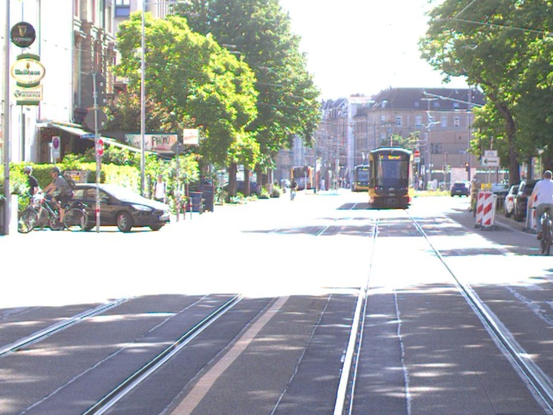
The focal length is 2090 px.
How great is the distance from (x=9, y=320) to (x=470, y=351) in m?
5.85

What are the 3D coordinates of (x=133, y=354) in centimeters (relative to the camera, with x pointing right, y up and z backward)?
(-123, -126, -1818)

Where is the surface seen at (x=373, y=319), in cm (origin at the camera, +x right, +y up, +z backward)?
(108, -124, -2334)

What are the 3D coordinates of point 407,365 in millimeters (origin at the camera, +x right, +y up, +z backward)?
(1088, -1298, -17295)

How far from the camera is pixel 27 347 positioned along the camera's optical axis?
18.8m

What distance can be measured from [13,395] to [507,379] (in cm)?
388

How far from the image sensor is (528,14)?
73.5 m

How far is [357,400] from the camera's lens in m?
14.5

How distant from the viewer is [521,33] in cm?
7078

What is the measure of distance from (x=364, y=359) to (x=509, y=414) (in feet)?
13.6

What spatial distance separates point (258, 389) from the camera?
15293mm

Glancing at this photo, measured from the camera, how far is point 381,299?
27.4 meters

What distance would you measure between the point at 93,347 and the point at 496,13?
56.3m

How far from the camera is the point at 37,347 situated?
1900 centimetres

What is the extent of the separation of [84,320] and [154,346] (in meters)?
3.61

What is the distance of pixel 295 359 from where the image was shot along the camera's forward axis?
699 inches

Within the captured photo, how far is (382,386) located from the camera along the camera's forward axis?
15560mm
